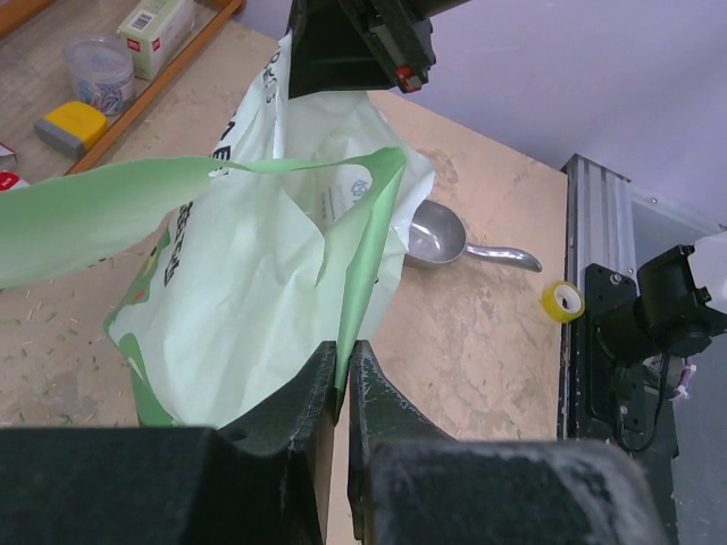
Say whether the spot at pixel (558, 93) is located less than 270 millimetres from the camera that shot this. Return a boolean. False
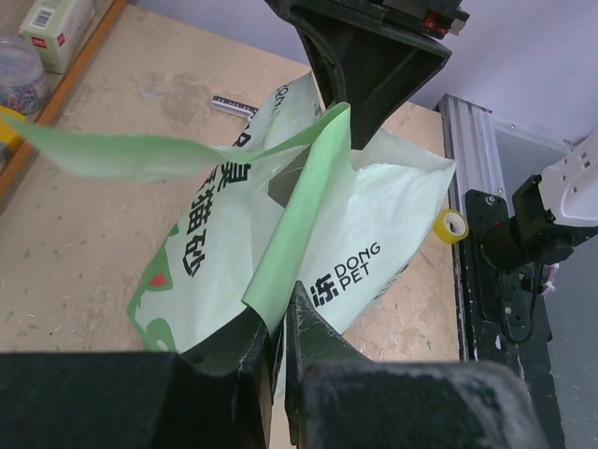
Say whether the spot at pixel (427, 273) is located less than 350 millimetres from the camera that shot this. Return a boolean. False
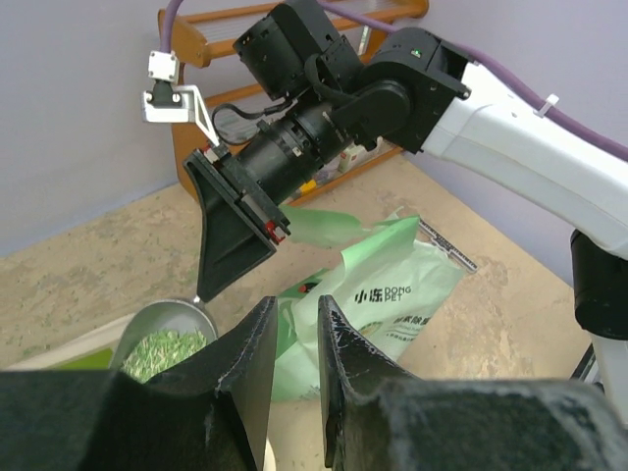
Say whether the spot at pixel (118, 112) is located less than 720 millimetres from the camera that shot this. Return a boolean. True
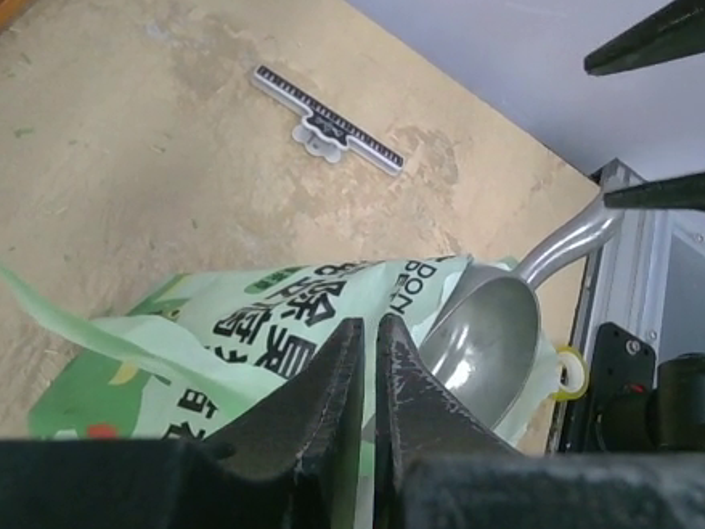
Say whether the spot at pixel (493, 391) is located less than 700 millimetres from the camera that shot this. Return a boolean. True
